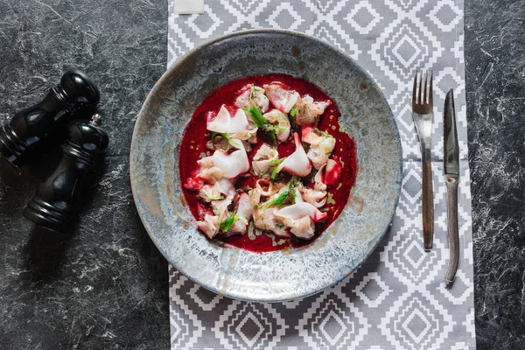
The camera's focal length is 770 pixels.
Distance (the ceviche dish at (x=266, y=164), the silver fork at (x=424, y=142)) ... 18 cm
size winner the pink radish slice at (x=297, y=160) or the silver knife ... the silver knife
distance the pink radish slice at (x=297, y=160) to the pepper mill cap at (x=80, y=87) ... 26 cm
larger physical object the black pepper mill at (x=67, y=176) or the pepper mill cap at (x=80, y=87) ... the black pepper mill
the silver fork estimated length ... 20 cm
